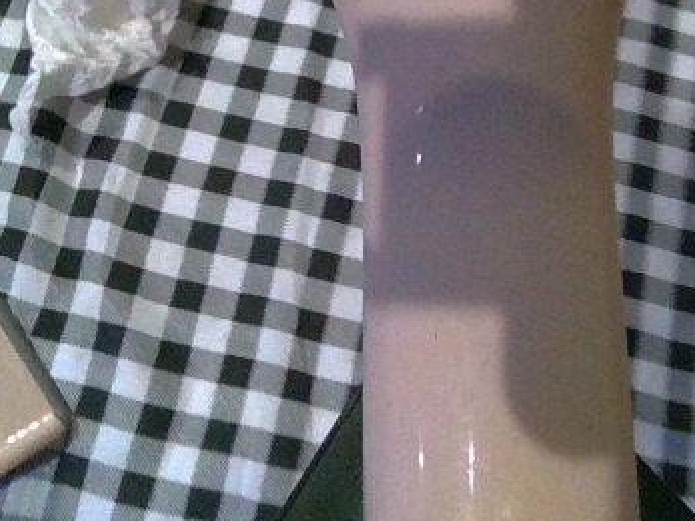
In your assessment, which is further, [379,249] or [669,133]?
[669,133]

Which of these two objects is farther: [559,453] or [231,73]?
[231,73]

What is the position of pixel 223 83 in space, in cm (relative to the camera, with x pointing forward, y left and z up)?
(28.2, 4.4, 6.3)

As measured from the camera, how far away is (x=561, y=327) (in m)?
0.07

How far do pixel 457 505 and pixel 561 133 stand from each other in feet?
0.11

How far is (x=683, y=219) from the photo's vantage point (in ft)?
0.92

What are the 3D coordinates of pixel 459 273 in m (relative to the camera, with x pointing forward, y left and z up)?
(0.068, -0.010, -0.001)

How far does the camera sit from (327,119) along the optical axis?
281 millimetres

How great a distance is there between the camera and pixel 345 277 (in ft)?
0.87

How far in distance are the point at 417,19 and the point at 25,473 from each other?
21.6cm

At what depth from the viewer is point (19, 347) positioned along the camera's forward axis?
25.0 cm

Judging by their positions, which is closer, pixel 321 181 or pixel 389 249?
pixel 389 249

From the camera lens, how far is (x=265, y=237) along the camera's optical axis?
10.53 inches

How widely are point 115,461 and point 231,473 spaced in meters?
0.04

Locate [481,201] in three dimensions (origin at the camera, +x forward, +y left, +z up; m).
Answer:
(0.069, -0.012, 0.005)

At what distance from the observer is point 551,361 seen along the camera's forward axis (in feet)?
0.22

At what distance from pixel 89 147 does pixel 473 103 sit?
0.735ft

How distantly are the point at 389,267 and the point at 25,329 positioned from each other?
0.21 metres

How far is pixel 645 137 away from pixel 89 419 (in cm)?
21.4

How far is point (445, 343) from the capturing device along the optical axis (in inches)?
2.67

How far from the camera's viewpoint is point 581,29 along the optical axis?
72 mm
